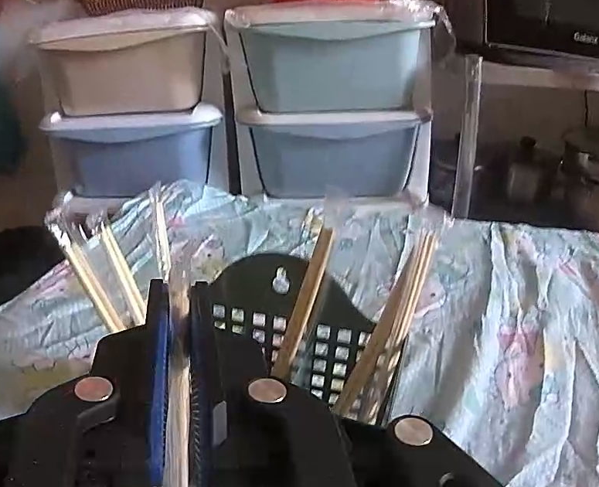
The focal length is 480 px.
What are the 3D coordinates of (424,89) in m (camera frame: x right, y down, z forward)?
(0.226, -0.254, 0.773)

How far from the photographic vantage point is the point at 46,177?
3.685 feet

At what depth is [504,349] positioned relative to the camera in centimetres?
44.2

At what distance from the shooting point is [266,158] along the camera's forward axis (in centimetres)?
82.5

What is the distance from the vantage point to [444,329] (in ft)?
1.551

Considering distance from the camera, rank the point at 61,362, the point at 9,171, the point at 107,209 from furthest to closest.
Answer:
the point at 9,171, the point at 107,209, the point at 61,362

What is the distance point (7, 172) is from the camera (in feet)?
3.514

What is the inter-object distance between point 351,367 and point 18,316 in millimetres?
379

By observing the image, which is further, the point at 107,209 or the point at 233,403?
the point at 107,209

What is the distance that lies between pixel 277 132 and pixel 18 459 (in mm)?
749

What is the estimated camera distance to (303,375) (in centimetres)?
30.8

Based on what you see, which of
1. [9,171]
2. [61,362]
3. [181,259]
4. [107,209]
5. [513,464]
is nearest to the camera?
[513,464]

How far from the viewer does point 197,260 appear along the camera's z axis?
23.24 inches

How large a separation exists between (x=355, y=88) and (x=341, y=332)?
1.730 ft

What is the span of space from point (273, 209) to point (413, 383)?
0.383m

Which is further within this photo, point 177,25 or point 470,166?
point 470,166

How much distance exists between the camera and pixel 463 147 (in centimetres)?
75.4

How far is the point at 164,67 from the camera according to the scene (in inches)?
28.75

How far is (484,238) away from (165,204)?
18.53 inches

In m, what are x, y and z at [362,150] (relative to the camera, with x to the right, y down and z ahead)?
(0.109, -0.153, 0.791)

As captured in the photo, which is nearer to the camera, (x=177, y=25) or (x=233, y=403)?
(x=233, y=403)

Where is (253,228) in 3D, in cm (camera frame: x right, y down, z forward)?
(-6.4, -2.1, 66.7)

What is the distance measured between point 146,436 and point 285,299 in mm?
238
